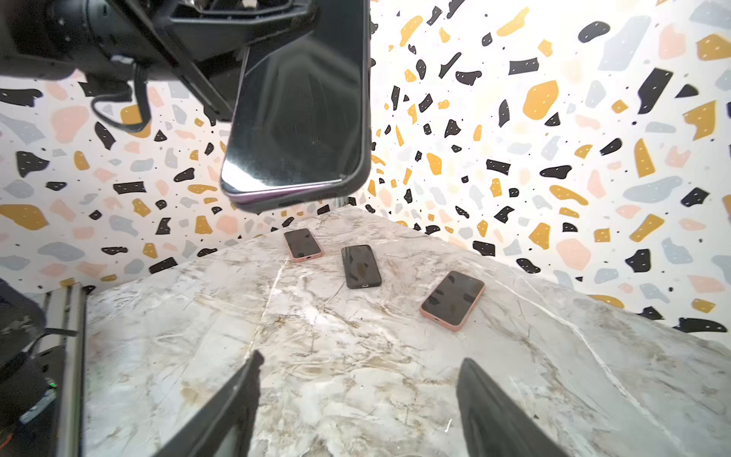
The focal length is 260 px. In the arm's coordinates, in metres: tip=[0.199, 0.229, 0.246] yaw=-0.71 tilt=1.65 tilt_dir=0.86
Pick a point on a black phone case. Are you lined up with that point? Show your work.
Black phone case: at (366, 118)
Going straight down, the gripper lands: below the image
Error right in the image ≈ 0.005 m
Error up in the image ≈ 0.056 m
Image right, in the arm's axes = (cos(yaw), sin(yaw)) = (cos(-0.71), sin(-0.71)) = (0.758, -0.652)
Image up, in the arm's axes = (-sin(yaw), cos(yaw)) = (0.652, 0.758)
Move = error right × image right + error up × image up = 0.005 × (0.758, -0.652) + 0.056 × (0.652, 0.758) = (0.040, 0.039) m
Goal = tip + move = (0.199, 0.229) + (0.040, 0.039) = (0.239, 0.268) m
Distance to move = √(0.040² + 0.039²) = 0.056 m
Lined up (within 0.02 m)? 0.056 ≥ 0.02, so no
